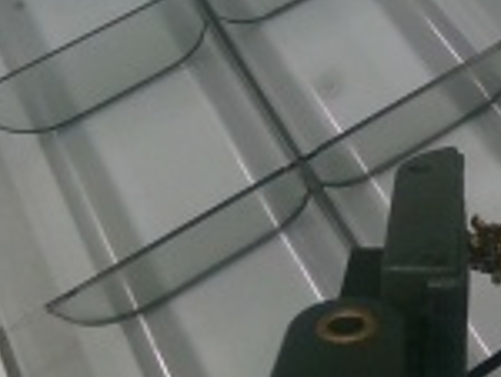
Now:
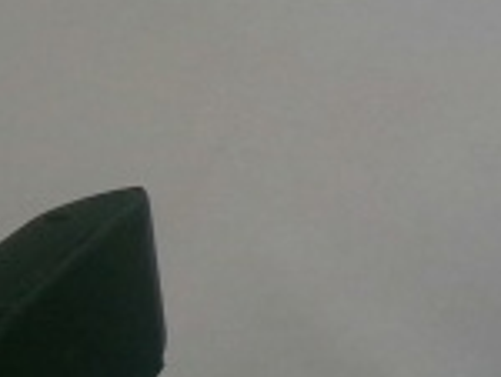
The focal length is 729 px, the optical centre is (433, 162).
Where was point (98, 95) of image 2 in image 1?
out of view
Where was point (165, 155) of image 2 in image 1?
out of view
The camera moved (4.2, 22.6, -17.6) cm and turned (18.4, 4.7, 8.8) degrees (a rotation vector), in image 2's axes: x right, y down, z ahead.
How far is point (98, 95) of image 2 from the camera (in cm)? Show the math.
Match in image 1: out of view, so can't triangulate
Estimated depth ≈ 21.8 cm
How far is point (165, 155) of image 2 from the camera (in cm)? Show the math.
Match in image 1: out of view, so can't triangulate
Estimated depth ≈ 19.8 cm
